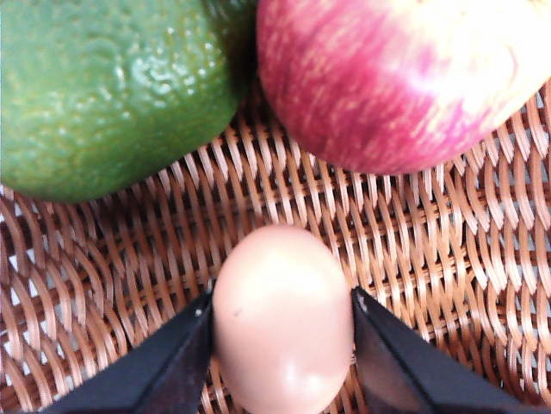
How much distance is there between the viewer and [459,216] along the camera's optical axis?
5.65 inches

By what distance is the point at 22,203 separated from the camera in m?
0.118

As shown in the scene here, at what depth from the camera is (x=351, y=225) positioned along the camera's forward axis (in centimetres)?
14.6

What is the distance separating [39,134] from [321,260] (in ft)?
0.244

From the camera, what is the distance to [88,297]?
13.2cm

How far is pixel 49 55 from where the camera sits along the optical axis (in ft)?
0.268

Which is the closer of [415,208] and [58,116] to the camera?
[58,116]

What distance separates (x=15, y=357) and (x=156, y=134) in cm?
7.6

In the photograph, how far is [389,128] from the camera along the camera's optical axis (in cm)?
7.9

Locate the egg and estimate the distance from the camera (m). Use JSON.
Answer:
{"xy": [283, 320], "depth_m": 0.098}

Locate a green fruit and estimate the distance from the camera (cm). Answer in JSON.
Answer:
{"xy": [104, 86], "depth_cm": 8.6}

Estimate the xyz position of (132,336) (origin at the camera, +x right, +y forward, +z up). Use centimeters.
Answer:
(-5.6, 14.1, -4.7)

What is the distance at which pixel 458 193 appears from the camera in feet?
0.466

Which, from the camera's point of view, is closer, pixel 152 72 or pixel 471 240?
pixel 152 72

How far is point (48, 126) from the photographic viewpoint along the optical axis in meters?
0.086

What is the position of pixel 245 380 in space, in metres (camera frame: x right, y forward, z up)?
(-0.010, 0.100, -0.044)

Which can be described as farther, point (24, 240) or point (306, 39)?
point (24, 240)

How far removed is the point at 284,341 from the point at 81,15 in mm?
86

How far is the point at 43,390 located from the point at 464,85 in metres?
0.134

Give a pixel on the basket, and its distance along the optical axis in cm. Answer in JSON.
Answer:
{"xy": [430, 242], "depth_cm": 14.5}
